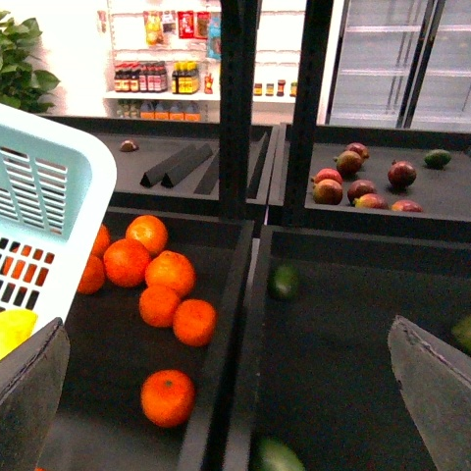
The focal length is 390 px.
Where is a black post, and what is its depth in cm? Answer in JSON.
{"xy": [238, 38], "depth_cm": 67.3}
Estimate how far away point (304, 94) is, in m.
0.741
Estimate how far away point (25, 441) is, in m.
0.079
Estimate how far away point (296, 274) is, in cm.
78.2
